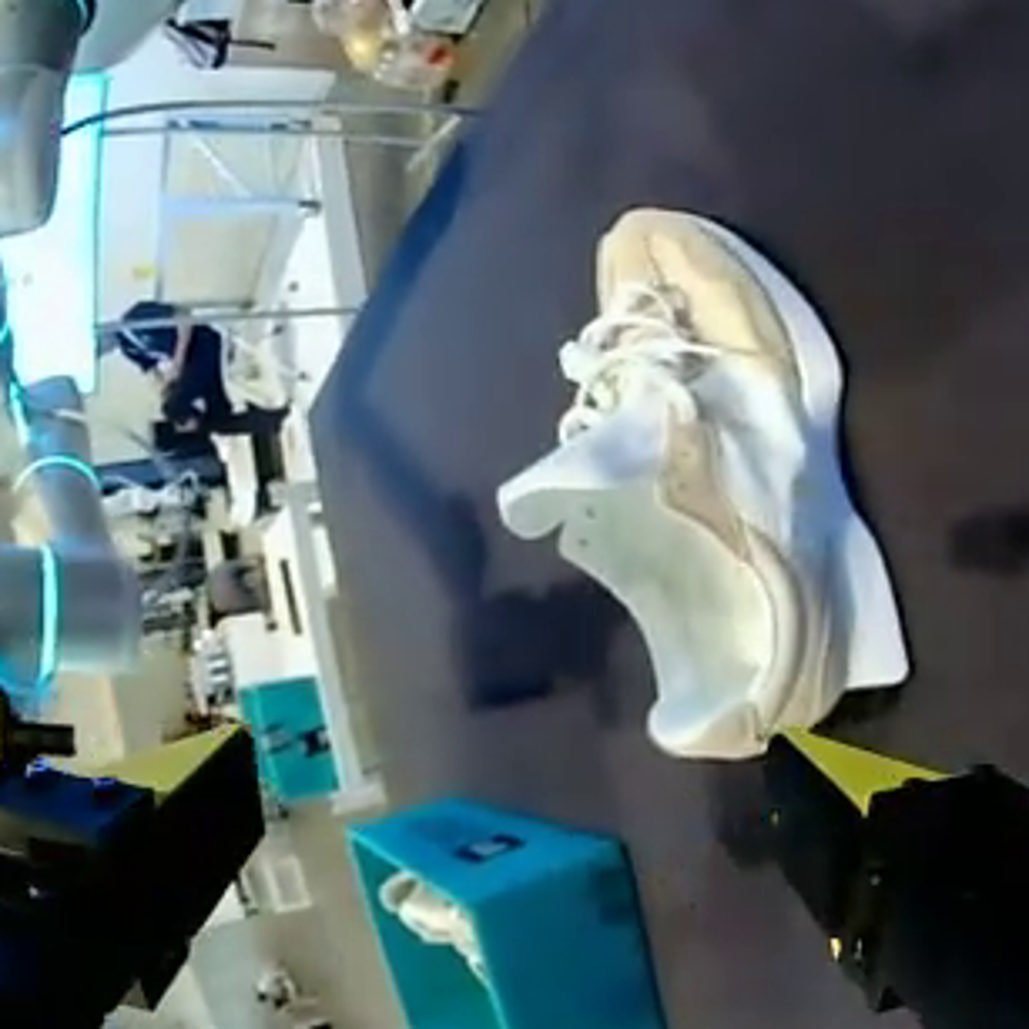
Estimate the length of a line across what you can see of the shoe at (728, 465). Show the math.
Physical size ≈ 14.7 cm
Opposite edges: (560, 550), (836, 412)
Apparent size = sqrt((836 - 560)^2 + (550 - 412)^2) = 309 px
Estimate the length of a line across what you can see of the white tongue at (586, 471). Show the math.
Physical size ≈ 7.9 cm
Opposite edges: (504, 521), (665, 425)
Apparent size = sqrt((665 - 504)^2 + (521 - 425)^2) = 187 px
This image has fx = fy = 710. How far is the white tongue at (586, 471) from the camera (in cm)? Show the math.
Depth = focal length * physical size / apparent size = 710 * 7.9 / 187 = 30.0 cm
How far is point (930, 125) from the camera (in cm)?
25.1
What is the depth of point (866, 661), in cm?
28.5
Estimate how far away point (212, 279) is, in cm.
430.7
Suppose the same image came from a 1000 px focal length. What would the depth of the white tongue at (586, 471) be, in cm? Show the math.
Depth = focal length * physical size / apparent size = 1000 * 7.9 / 187 = 42.2 cm
